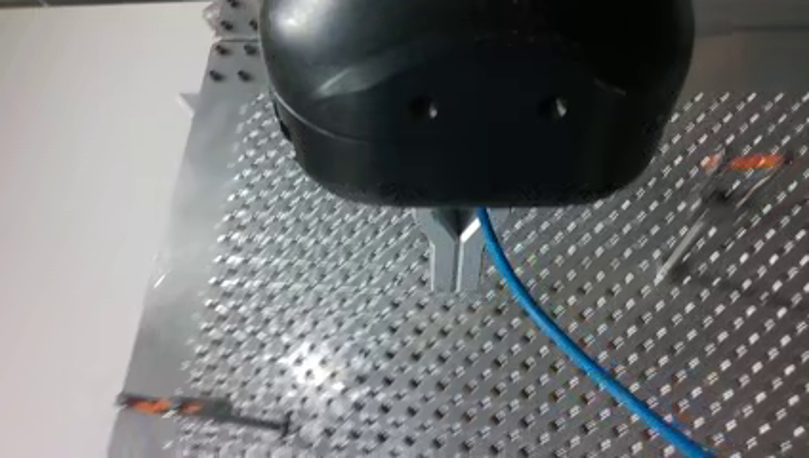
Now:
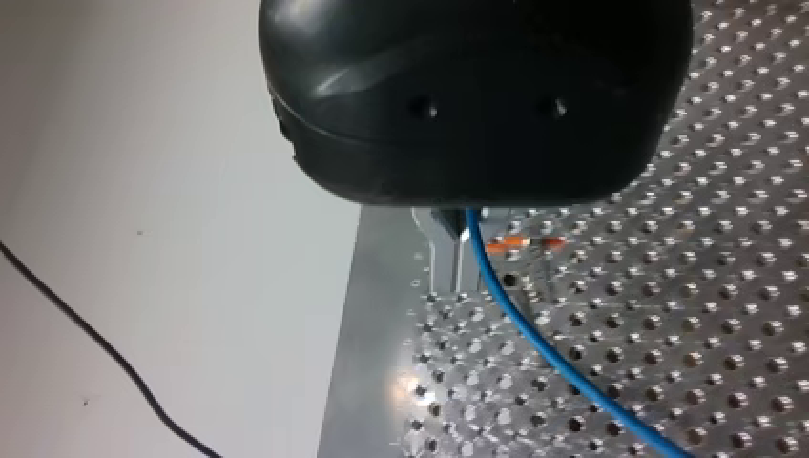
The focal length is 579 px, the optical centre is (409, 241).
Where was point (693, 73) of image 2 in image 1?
hidden
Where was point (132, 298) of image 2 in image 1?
out of view
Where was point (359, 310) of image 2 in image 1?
[135, 387]
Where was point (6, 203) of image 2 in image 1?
out of view
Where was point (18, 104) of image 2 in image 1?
out of view
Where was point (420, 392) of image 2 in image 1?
out of view
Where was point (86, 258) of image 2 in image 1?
out of view
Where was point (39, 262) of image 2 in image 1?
out of view
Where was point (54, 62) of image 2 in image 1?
out of view
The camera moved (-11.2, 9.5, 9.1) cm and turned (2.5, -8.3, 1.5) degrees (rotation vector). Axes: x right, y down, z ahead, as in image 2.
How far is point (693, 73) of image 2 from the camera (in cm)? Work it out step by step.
Same point in image 1: hidden, so can't triangulate
Depth by eye ≈ 38.8 cm
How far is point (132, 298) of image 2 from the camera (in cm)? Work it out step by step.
Same point in image 1: out of view, so can't triangulate
Depth by eye ≈ 130.2 cm
